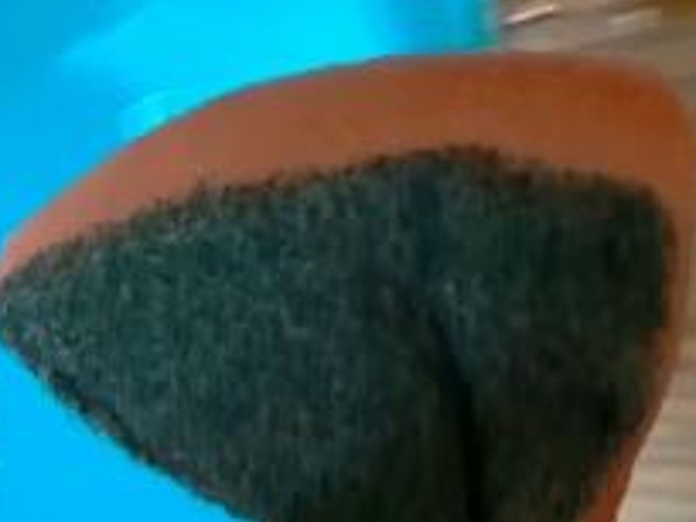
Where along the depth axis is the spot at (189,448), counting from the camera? About 82 millimeters from the camera.
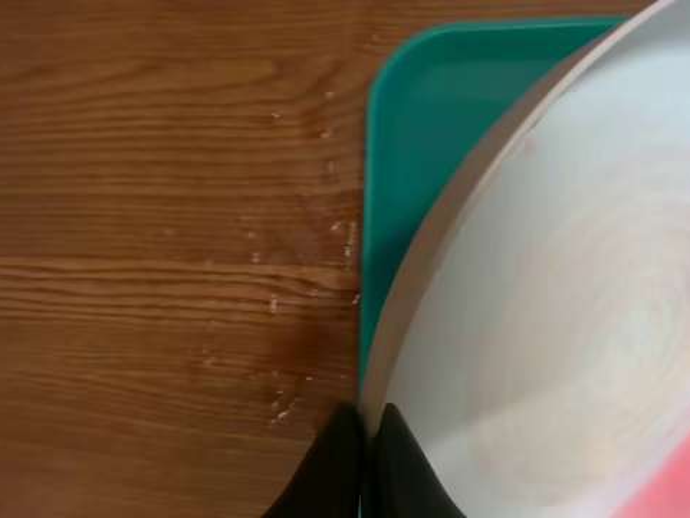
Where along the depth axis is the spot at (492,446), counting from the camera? About 112 millimeters from the camera.
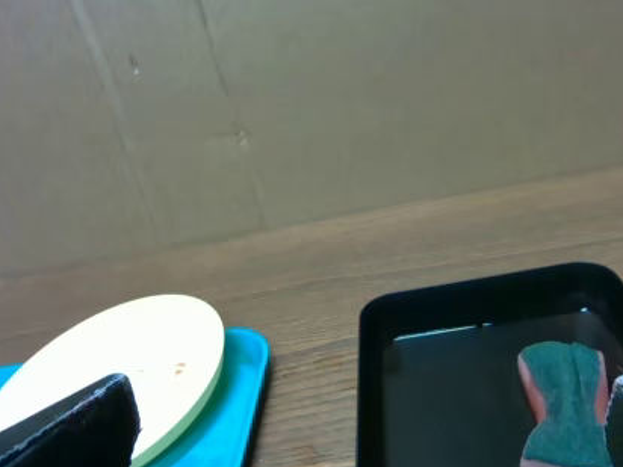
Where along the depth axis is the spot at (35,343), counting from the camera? About 544 millimeters from the camera.
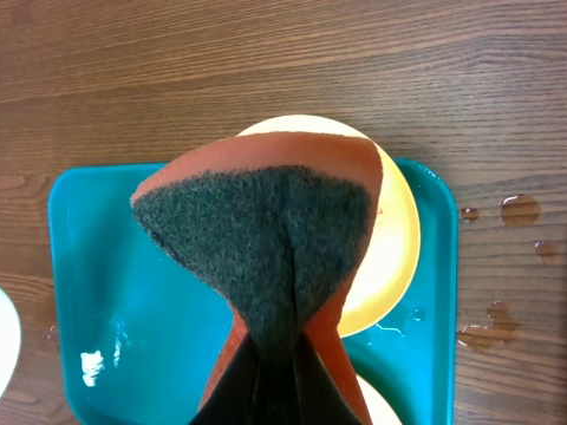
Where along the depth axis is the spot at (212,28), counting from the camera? About 347 millimeters from the camera.
